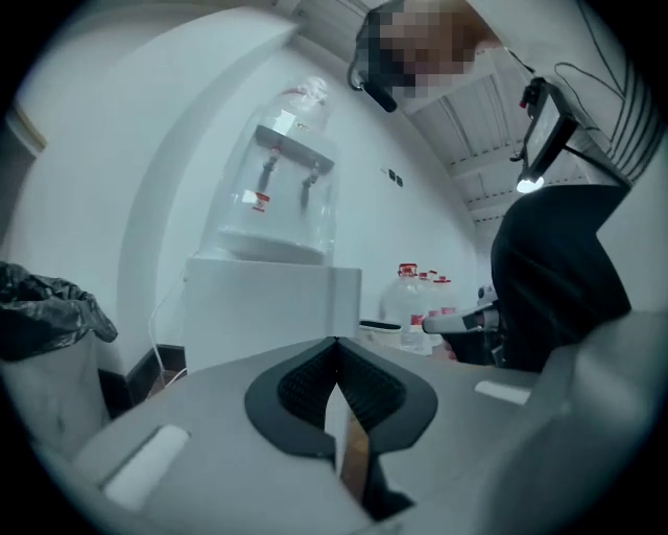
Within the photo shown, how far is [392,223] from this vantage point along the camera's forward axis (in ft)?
3.651

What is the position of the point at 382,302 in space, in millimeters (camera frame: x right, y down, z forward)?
(303, 230, 954)

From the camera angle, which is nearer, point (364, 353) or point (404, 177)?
point (364, 353)

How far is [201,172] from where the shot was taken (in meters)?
0.433

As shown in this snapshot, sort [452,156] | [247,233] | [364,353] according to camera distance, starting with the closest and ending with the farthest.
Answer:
[364,353], [247,233], [452,156]

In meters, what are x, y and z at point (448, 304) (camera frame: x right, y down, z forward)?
(0.924, 0.313, 1.098)

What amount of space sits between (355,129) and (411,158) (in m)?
0.886

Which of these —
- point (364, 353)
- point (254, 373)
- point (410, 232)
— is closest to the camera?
point (254, 373)

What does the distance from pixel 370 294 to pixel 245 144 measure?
34.59 inches

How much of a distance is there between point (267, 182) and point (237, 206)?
95 mm

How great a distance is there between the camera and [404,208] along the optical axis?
1.233 metres

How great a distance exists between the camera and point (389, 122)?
4.516 feet

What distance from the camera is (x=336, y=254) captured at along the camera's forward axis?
79.3cm

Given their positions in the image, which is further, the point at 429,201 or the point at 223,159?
the point at 429,201

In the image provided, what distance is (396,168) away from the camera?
125.3 centimetres

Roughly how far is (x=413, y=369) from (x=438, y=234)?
197.6 cm

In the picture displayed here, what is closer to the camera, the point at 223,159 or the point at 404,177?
the point at 223,159

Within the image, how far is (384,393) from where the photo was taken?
6.3cm

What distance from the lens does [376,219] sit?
1007 mm

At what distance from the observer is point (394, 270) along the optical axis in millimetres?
1065

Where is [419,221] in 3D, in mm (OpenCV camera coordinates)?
(801, -426, 1356)

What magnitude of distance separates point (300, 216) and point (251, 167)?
0.164 m

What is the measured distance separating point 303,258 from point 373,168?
1.062 m
